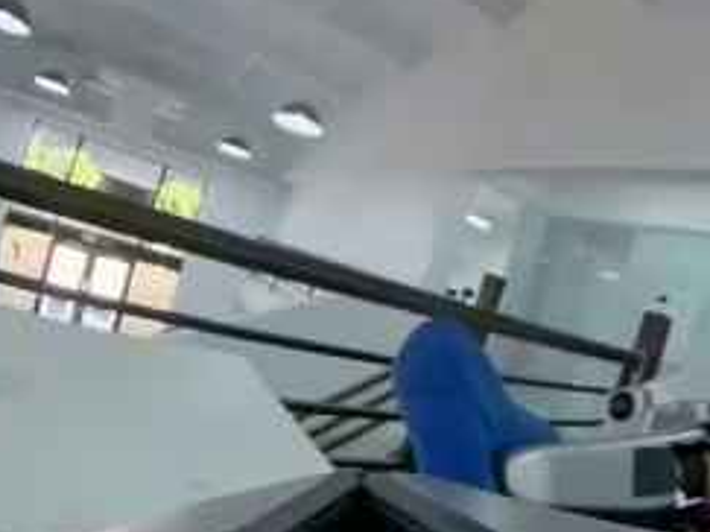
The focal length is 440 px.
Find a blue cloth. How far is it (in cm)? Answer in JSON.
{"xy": [466, 428], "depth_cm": 17.1}
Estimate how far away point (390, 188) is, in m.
5.194
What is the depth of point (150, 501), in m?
0.410
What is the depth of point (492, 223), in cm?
512.8
